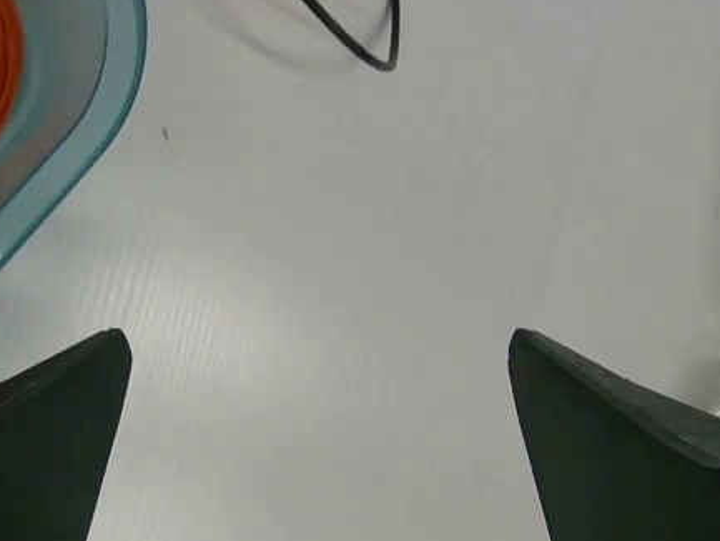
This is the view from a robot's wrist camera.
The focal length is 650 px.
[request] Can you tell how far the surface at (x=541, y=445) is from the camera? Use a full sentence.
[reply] In this image, the depth of the surface at (x=541, y=445) is roughly 13.1 centimeters.
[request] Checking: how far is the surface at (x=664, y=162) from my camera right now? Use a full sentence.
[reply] The distance from the camera to the surface at (x=664, y=162) comes out to 57.8 centimeters.
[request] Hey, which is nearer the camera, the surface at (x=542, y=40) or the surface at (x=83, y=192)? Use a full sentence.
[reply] From the camera's viewpoint, the closer of the surface at (x=542, y=40) and the surface at (x=83, y=192) is the surface at (x=83, y=192).
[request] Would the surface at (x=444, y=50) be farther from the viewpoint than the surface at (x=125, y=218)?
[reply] yes
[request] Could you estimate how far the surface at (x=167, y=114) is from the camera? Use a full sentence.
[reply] The range from the camera to the surface at (x=167, y=114) is 33.1 centimeters.
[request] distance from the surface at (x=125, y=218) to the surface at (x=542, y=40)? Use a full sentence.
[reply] The actual distance between the surface at (x=125, y=218) and the surface at (x=542, y=40) is close to 33.1 centimeters.
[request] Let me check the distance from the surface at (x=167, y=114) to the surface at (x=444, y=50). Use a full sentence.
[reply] The segment joining the surface at (x=167, y=114) and the surface at (x=444, y=50) has a length of 19.5 centimeters.
